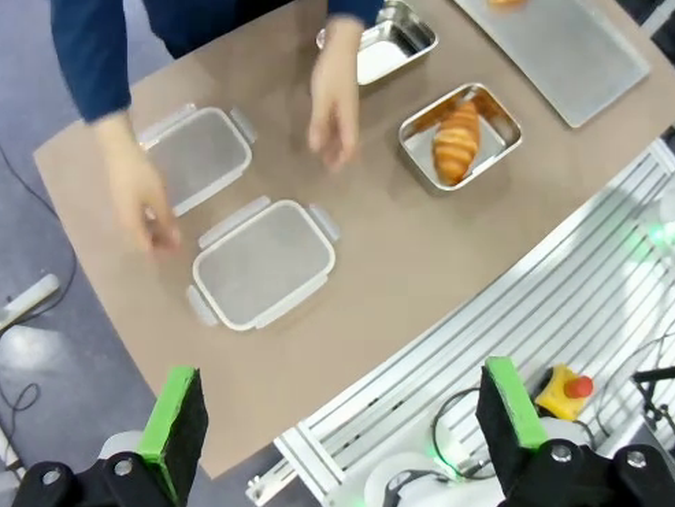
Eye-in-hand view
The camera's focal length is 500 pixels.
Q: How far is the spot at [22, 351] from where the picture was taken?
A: 57.5 in.
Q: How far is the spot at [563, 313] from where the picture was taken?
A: 33.9 in.
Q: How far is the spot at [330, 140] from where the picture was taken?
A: 27.5 in.
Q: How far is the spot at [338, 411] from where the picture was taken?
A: 31.1 in.
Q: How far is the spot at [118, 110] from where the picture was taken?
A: 22.0 in.
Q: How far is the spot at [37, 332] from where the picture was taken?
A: 58.5 in.
